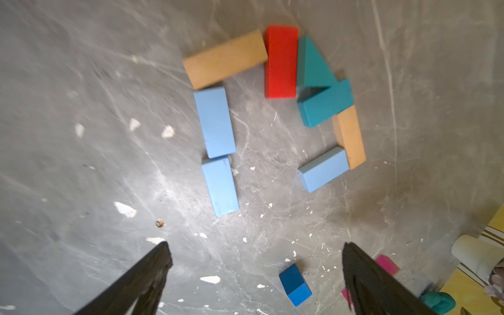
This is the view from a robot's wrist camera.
The photo places the teal block at (328,103) at a depth of 19.4cm.
The photo places the light blue block at (210,97) at a depth of 16.2cm.
The photo places the tan block at (210,66) at a depth of 15.6cm.
The lateral and vertical move bringing the gripper in line with the teal block at (328,103) is 8.3cm to the right and 4.7cm up.
Before approaching the tan block at (210,66), the arm must first move 3.7cm to the left and 8.3cm up.
In the tool frame, the up-or-down offset from the tool line to the light blue block at (210,97) is 5.8cm up.
